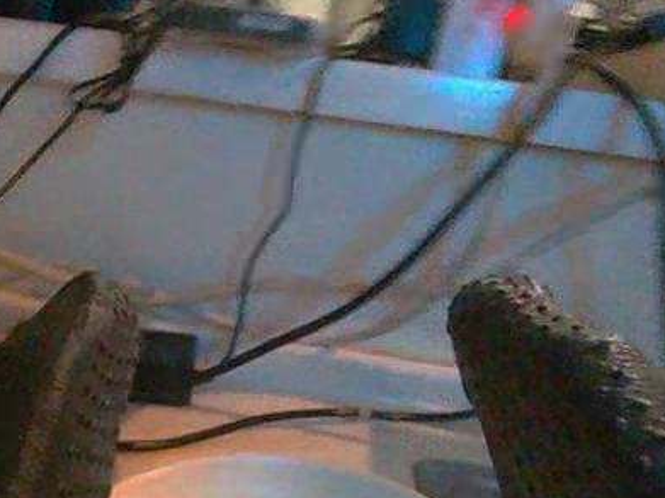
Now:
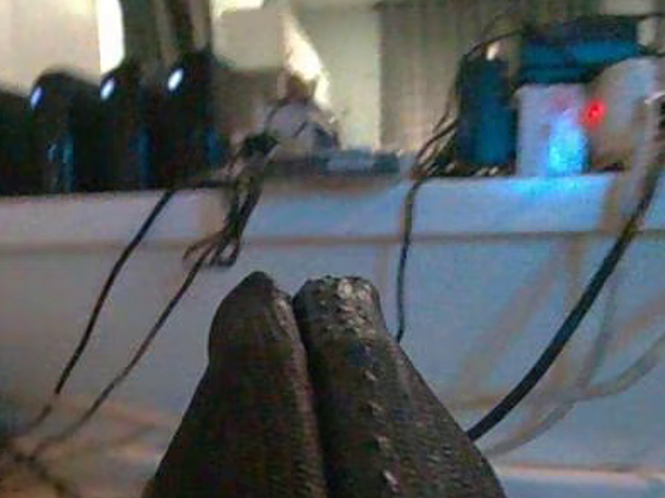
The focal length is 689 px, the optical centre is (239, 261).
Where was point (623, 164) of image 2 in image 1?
[533, 75]
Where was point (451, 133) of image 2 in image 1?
[381, 17]
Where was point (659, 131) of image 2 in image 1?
[572, 49]
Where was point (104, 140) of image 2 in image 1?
out of view
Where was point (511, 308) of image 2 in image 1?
[396, 202]
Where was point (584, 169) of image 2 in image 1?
[497, 74]
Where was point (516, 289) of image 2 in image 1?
[404, 184]
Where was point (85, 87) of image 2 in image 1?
out of view
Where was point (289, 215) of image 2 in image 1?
[192, 72]
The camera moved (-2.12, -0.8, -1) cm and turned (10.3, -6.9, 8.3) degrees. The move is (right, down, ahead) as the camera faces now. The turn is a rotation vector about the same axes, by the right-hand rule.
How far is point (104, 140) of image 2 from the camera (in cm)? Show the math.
Match in image 1: out of view, so can't triangulate
Estimated depth ≈ 57.7 cm
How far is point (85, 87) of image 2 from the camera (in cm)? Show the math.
Match in image 1: out of view, so can't triangulate
Estimated depth ≈ 59.9 cm
